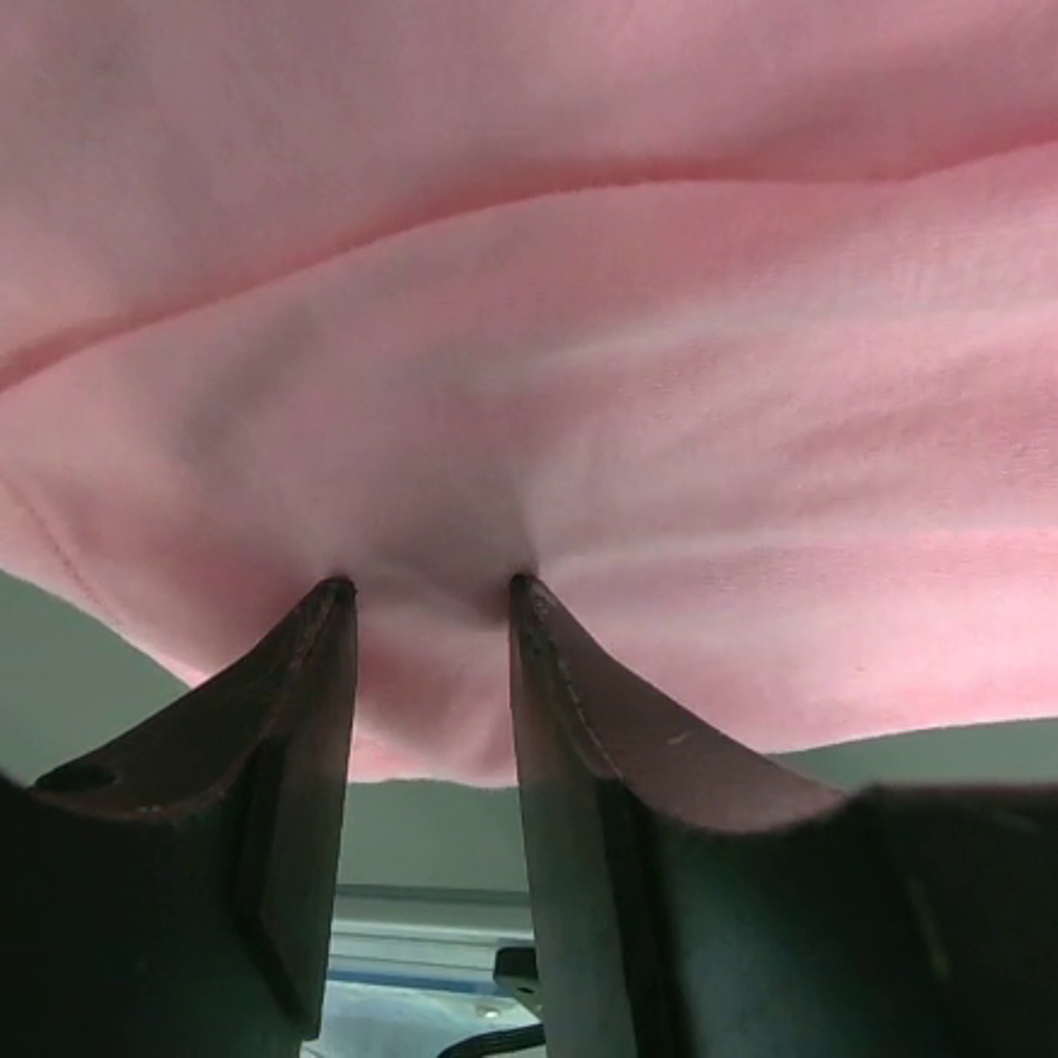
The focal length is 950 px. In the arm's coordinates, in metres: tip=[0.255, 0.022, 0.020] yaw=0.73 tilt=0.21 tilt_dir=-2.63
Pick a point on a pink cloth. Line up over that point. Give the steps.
Pink cloth: pixel (692, 259)
Going straight down, the gripper lands at: (433, 583)
Error right in the picture ~ 0.029 m
Error up in the picture ~ 0.065 m
Picture right, in the arm's axes = (cos(yaw), sin(yaw)) = (cos(0.73), sin(0.73)) = (0.745, 0.667)
Picture up, in the arm's axes = (-sin(yaw), cos(yaw)) = (-0.667, 0.745)
Move = error right * picture right + error up * picture up = 0.029 * (0.745, 0.667) + 0.065 * (-0.667, 0.745) = (-0.022, 0.068) m
New position = tip + move = (0.255, 0.022) + (-0.022, 0.068) = (0.233, 0.090) m
Distance to move = sqrt((-0.022)**2 + 0.068**2) = 0.071 m
Lined up before the move (within 0.02 m)? 0.071 >= 0.02, so no
